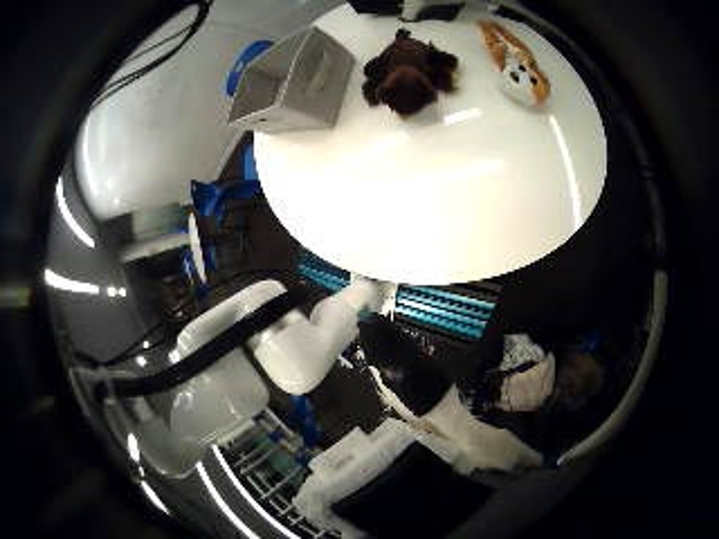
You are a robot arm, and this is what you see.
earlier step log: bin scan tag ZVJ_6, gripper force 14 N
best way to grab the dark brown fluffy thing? gentle grip around its middle
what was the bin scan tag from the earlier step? The bin scan tag was ZVJ_6.
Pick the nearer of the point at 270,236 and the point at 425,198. point at 425,198
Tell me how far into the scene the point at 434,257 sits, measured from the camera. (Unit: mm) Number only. 305
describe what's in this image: A fisheye view of a white table holding a grey bin, a dark brown plush and an orange and white plush, with a white robot arm and other equipment around it.
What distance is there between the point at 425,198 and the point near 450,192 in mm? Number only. 46
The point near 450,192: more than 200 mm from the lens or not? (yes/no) yes
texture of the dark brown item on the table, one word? fluffy
